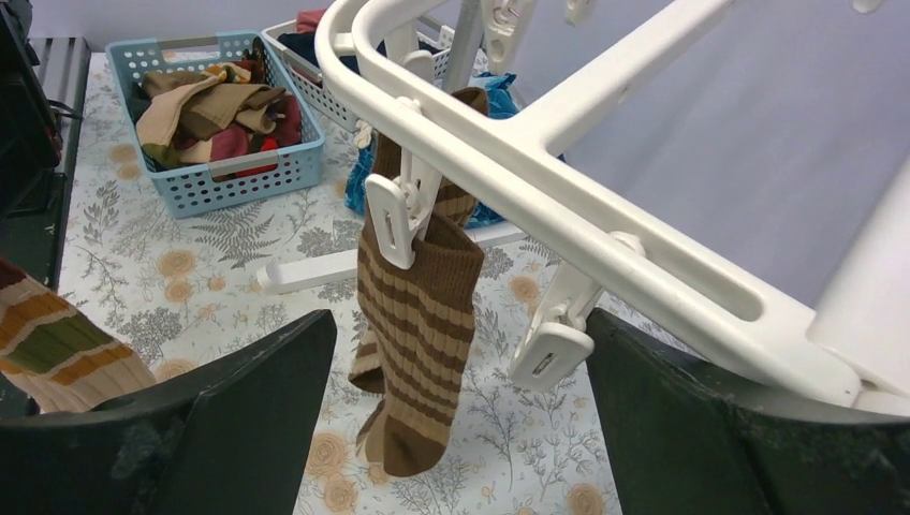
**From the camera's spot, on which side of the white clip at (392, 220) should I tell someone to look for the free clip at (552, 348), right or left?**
right

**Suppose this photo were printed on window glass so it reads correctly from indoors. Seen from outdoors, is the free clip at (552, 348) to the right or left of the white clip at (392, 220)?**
left

